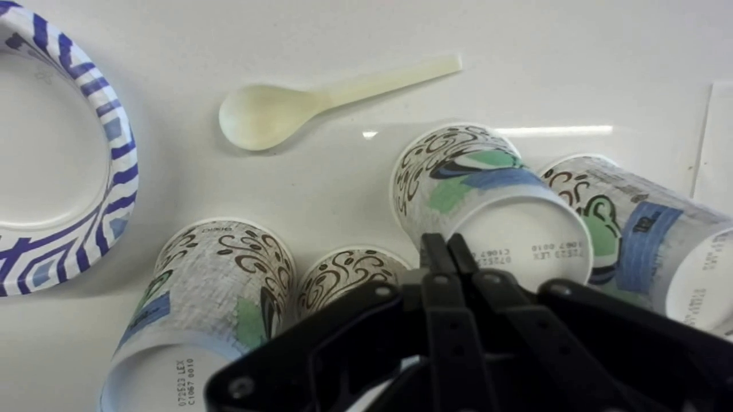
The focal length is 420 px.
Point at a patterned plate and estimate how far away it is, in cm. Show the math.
Pixel: (123, 172)
Endpoints: (69, 38), (69, 280)
Apparent span = 280 - 38 = 242 px
Real span: about 12.3 cm
Depth = focal length * real span / apparent span = 420 * 12.3 / 242 = 21.3 cm
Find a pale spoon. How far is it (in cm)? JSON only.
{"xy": [269, 117], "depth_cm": 24.4}
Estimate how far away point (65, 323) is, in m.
0.269
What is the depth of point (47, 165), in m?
0.237
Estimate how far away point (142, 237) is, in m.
0.261
